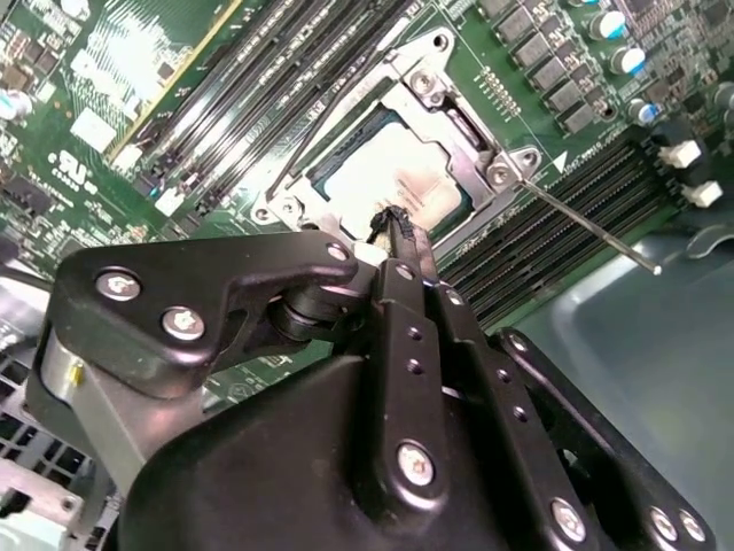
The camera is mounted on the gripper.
Query: Depth estimate for the surface at (249, 124), please.
(A) 113 mm (B) 169 mm
Result: B
Query: depth of the surface at (122, 396)
(A) 34 mm (B) 17 mm (C) 69 mm
Result: C
Query: What is the distance between the camera and the surface at (272, 219)?
(A) 899 mm (B) 414 mm (C) 190 mm (D) 1955 mm
Result: C
Query: What's the front-to-back distance from the surface at (715, 529) to the surface at (266, 230), relative to the camera?
(A) 656 mm (B) 319 mm (C) 76 mm (D) 155 mm
Result: C
Query: Judging from the image, how far is the surface at (715, 529) from the surface at (122, 396)?
(A) 97 mm (B) 146 mm
Result: B
Query: I want to know how far the surface at (483, 121) is from the camera.
(A) 83 mm (B) 172 mm
Result: B
Query: Is the separation between the surface at (506, 96) and the camera under 300 mm?
(A) Yes (B) No
Result: A
Query: distance the surface at (483, 121) and the surface at (249, 124)
(A) 88 mm (B) 244 mm (C) 407 mm (D) 147 mm
Result: A
